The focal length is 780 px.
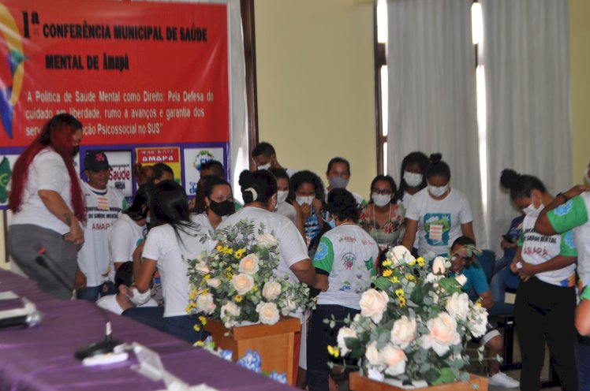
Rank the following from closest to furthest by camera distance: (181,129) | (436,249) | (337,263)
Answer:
(337,263), (436,249), (181,129)

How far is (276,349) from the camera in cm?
353

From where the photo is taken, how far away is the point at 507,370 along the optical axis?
219 inches

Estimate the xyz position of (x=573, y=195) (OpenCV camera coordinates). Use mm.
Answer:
(1395, 2, 3924)

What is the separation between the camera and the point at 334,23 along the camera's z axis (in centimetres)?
738

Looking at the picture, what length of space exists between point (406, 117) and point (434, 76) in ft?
1.53

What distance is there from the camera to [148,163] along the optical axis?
6.54 m

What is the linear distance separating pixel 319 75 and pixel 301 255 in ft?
12.4

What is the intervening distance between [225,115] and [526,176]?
10.5ft

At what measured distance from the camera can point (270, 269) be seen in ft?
11.7

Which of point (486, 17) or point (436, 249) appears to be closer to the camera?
point (436, 249)

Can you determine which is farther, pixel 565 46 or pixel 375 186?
pixel 565 46

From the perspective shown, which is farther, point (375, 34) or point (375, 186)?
point (375, 34)

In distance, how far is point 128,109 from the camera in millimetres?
6500

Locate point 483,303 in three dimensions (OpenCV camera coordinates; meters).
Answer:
(1.23, 0.70, 5.11)

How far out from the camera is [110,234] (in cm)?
481

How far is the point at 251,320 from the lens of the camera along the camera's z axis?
350cm

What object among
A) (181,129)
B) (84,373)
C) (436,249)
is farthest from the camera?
(181,129)

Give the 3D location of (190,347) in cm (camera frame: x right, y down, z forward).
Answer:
(-28, 41, 212)

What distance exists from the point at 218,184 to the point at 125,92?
2393 millimetres

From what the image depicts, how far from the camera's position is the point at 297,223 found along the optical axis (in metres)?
5.33

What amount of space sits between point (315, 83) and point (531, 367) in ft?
12.3

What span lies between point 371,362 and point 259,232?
4.76 ft
